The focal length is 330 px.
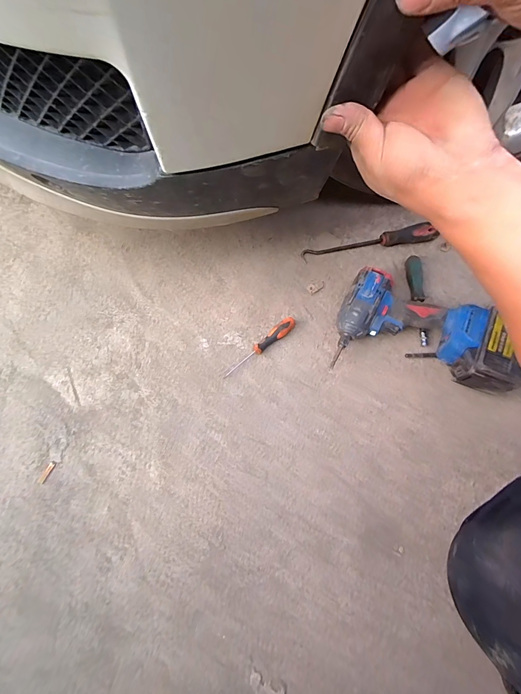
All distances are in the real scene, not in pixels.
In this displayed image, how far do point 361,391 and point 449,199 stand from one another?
357 millimetres

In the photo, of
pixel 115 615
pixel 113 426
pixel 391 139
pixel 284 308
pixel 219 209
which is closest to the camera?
pixel 391 139

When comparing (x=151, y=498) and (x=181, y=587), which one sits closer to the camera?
(x=181, y=587)

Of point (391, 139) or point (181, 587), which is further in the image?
point (181, 587)

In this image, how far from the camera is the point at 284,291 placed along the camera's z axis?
60.4cm

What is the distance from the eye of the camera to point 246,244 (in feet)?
2.05

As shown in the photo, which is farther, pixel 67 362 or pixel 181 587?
pixel 67 362

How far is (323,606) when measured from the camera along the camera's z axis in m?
0.45

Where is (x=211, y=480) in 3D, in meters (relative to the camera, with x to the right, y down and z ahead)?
(-0.076, 0.207, 0.506)

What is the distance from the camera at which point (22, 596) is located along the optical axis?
1.384ft

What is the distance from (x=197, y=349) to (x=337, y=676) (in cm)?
49.6

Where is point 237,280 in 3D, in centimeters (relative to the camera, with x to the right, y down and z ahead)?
(-4.3, -12.3, 60.1)

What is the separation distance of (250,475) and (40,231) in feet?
1.94

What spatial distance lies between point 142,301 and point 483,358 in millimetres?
554

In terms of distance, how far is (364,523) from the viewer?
1.637 feet

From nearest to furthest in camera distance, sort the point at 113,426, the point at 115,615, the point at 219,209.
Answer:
1. the point at 219,209
2. the point at 115,615
3. the point at 113,426

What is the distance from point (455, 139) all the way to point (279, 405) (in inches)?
16.32

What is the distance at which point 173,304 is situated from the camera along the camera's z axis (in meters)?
0.59

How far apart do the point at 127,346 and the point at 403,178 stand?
0.48 m

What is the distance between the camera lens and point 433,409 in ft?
1.77

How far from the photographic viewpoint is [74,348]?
0.56 m

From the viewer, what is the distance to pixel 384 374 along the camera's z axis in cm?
55.5

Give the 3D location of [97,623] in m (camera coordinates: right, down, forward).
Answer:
(-0.205, 0.347, 0.409)
